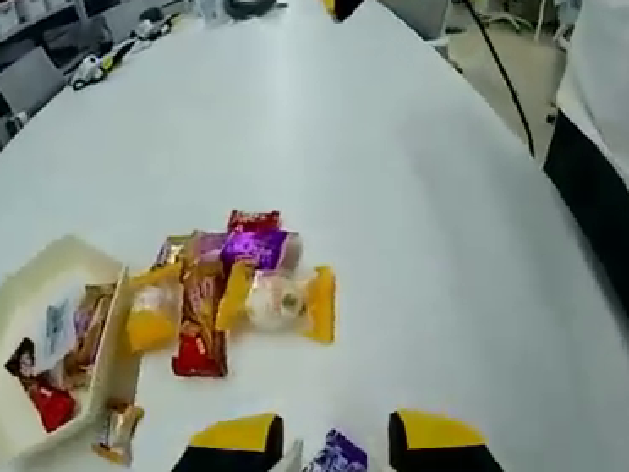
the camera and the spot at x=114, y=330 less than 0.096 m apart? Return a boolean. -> False
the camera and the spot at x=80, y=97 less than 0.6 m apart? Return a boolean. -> False
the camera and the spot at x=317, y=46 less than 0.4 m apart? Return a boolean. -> False
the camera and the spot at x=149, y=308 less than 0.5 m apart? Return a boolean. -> True
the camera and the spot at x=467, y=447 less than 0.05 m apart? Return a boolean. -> False
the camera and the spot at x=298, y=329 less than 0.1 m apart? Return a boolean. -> False
